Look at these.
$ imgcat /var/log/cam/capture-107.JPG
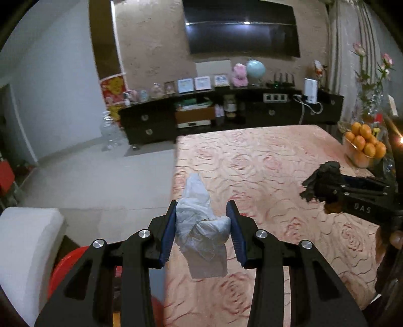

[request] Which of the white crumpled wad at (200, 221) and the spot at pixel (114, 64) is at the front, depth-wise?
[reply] the white crumpled wad at (200, 221)
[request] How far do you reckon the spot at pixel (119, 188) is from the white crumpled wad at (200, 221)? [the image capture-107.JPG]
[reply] 1.11 m
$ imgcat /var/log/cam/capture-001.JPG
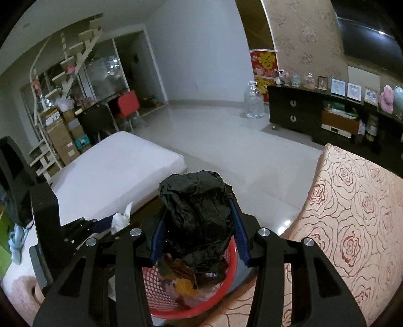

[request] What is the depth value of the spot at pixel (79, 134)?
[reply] 1.76 m
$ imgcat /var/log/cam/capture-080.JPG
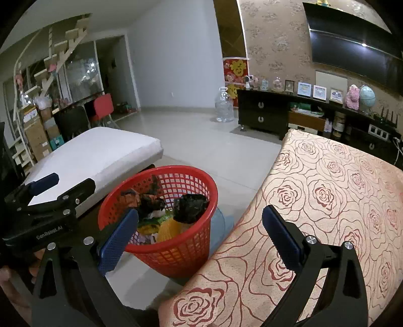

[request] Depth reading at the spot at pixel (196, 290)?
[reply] 0.17 m
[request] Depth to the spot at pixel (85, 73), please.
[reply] 2.17 m
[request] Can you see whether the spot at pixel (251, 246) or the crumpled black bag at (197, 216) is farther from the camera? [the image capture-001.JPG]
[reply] the crumpled black bag at (197, 216)
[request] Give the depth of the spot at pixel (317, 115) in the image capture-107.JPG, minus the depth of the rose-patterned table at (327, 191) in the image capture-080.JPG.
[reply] 0.91 m
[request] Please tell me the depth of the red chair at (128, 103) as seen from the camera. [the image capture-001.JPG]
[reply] 2.01 m
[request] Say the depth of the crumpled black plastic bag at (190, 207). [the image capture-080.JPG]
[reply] 0.22 m
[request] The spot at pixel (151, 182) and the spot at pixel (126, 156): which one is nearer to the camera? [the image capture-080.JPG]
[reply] the spot at pixel (151, 182)
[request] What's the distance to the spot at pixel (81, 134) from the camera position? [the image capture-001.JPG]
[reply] 1.78 m
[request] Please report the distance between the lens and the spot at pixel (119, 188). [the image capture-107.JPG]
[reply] 1.03 m
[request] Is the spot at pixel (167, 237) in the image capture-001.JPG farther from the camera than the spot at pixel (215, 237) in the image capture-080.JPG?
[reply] no
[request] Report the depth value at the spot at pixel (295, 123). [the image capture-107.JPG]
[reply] 1.26 m
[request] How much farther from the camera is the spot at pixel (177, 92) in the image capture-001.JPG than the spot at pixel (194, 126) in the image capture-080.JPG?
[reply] 1.14 m
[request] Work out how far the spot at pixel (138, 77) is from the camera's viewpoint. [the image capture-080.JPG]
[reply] 2.92 m
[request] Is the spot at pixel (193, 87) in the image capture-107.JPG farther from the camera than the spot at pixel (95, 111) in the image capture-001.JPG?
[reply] no
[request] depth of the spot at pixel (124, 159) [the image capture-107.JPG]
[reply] 1.35 m
